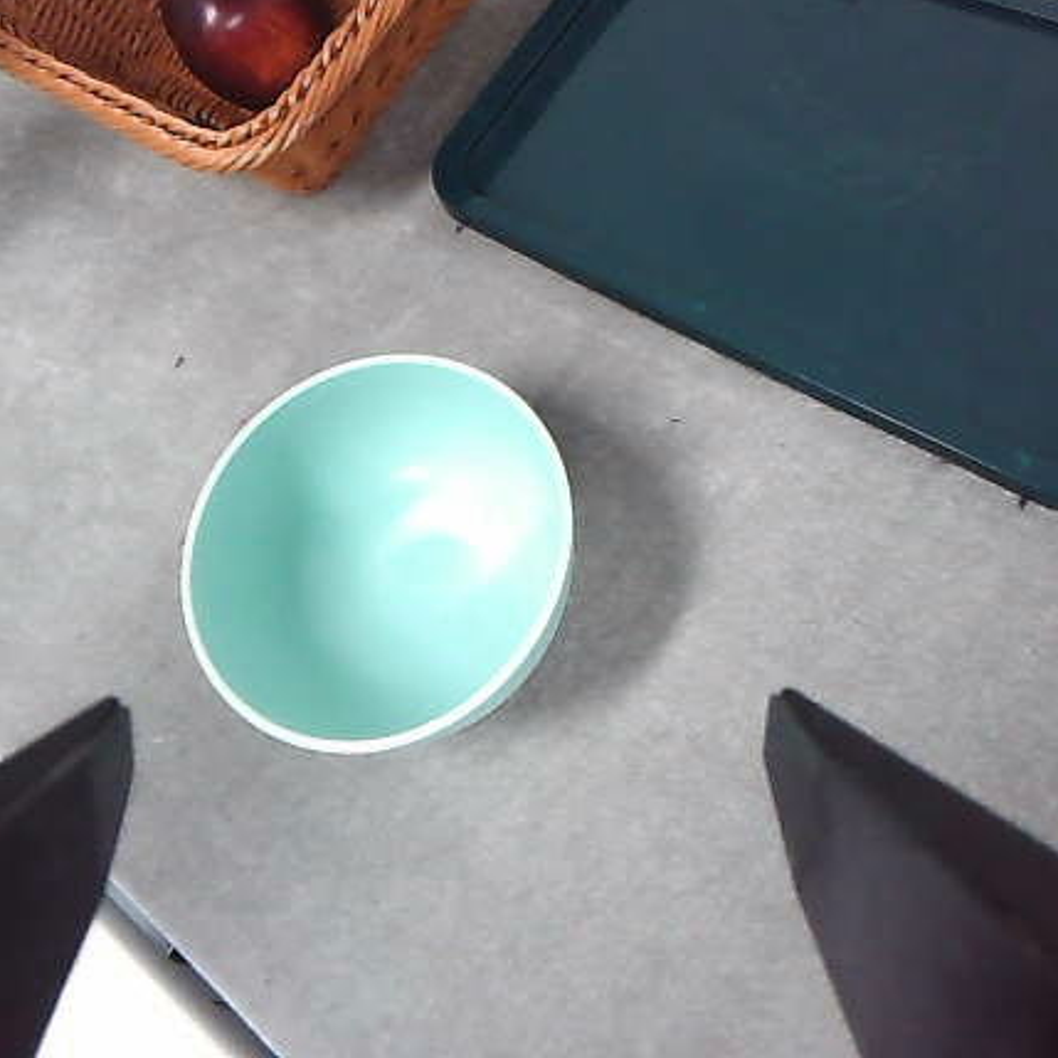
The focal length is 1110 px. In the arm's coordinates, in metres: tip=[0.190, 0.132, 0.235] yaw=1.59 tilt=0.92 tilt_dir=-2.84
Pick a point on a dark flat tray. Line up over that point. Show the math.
Dark flat tray: pixel (852, 196)
Going straight down, the gripper lands at: (717, 933)
Error right in the picture ≈ 0.072 m
Error up in the picture ≈ 0.227 m
Picture right, in the arm's axes = (cos(yaw), sin(yaw)) = (cos(1.59), sin(1.59)) = (-0.019, 1.000)
Picture up, in the arm's axes = (-sin(yaw), cos(yaw)) = (-1.000, -0.019)
Move = error right * picture right + error up * picture up = 0.072 * (-0.019, 1.000) + 0.227 * (-1.000, -0.019) = (-0.228, 0.068) m
Goal = tip + move = (0.190, 0.132) + (-0.228, 0.068) = (-0.038, 0.200) m
Distance to move = sqrt((-0.228)^2 + 0.068^2) = 0.238 m
Lined up before the move (within 0.02 m)? 0.238 >= 0.02, so no
